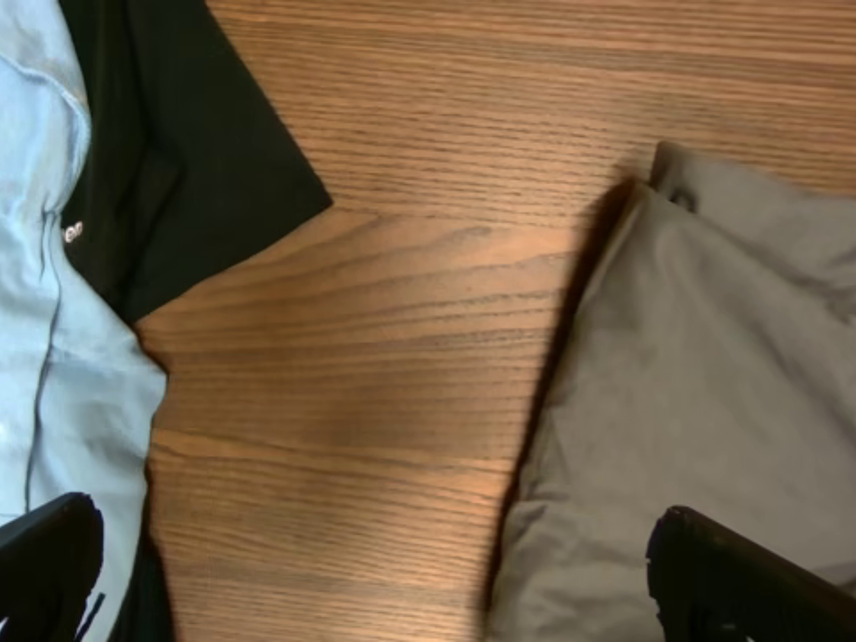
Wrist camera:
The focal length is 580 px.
(1) Is the cloth at (x=748, y=400) within a radius of 66 centimeters around the gripper fingertips? Answer yes or no.
Solution: yes
